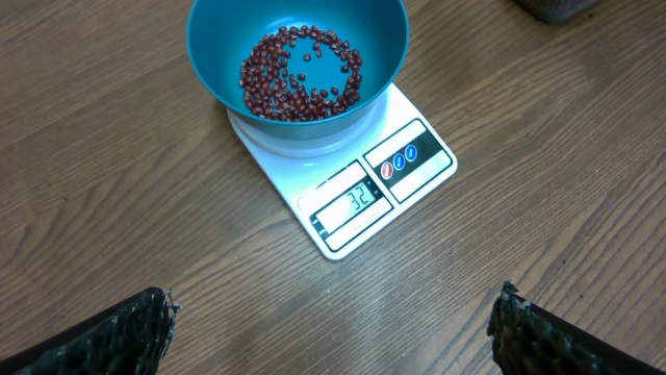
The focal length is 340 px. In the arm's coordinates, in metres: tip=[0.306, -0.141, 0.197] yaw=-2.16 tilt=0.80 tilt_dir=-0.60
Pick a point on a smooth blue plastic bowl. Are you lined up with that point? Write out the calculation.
Smooth blue plastic bowl: at (230, 24)
Where the gripper would land if it went straight down: (330, 309)
Offset right in the picture ≈ -0.090 m
Offset up in the picture ≈ 0.232 m
Picture right, in the arm's axes = (cos(yaw), sin(yaw)) = (cos(-2.16), sin(-2.16)) = (-0.556, -0.831)
Picture up, in the arm's axes = (-sin(yaw), cos(yaw)) = (0.831, -0.556)
Move = offset right × picture right + offset up × picture up = -0.090 × (-0.556, -0.831) + 0.232 × (0.831, -0.556) = (0.243, -0.054) m
Target = tip + move = (0.306, -0.141) + (0.243, -0.054) = (0.549, -0.195) m
Distance to move = √(0.243² + (-0.054)²) = 0.249 m
Lined up (within 0.02 m)? 0.249 ≥ 0.02, so no
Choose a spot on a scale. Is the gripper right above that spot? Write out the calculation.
Scale: at (352, 176)
Where the gripper would land if it went straight down: (330, 309)
Offset right in the picture ≈ 0.018 m
Offset up in the picture ≈ 0.112 m
Picture right, in the arm's axes = (cos(yaw), sin(yaw)) = (cos(-2.16), sin(-2.16)) = (-0.556, -0.831)
Picture up, in the arm's axes = (-sin(yaw), cos(yaw)) = (0.831, -0.556)
Move = offset right × picture right + offset up × picture up = 0.018 × (-0.556, -0.831) + 0.112 × (0.831, -0.556) = (0.083, -0.077) m
Target = tip + move = (0.306, -0.141) + (0.083, -0.077) = (0.389, -0.218) m
Distance to move = √(0.083² + (-0.077)²) = 0.113 m
Lined up (within 0.02 m)? 0.113 ≥ 0.02, so no
